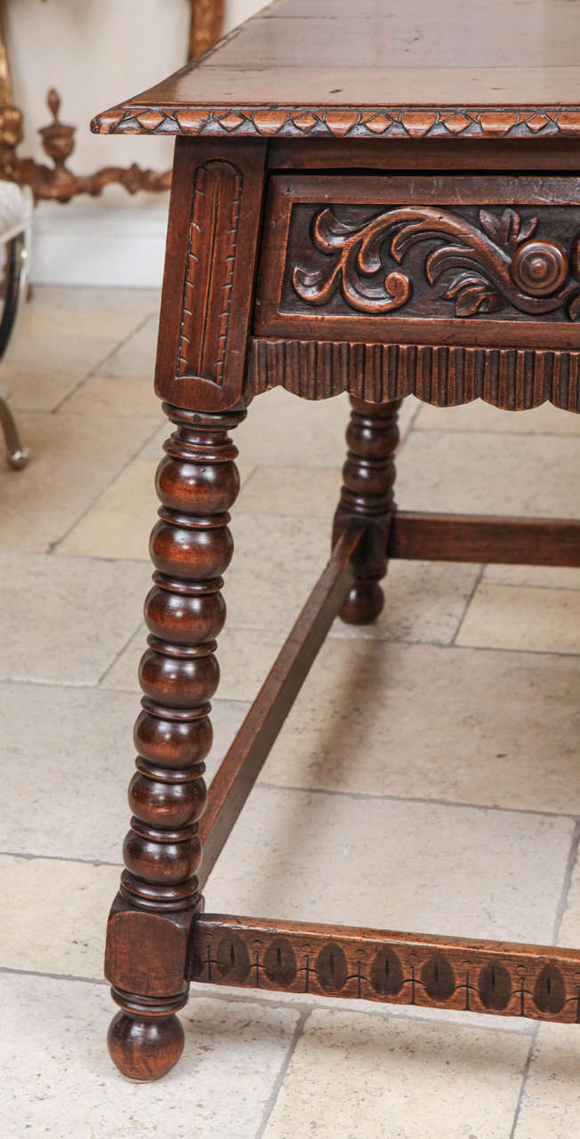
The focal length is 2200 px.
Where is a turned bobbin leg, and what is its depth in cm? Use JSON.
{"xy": [173, 741], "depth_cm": 176.5}
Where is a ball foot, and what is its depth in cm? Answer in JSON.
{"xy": [145, 1045], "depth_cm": 180.2}
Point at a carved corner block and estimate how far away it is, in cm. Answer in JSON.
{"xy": [209, 272], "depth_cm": 168.3}
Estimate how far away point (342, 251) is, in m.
1.66
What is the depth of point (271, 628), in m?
2.62
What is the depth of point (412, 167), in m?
1.64
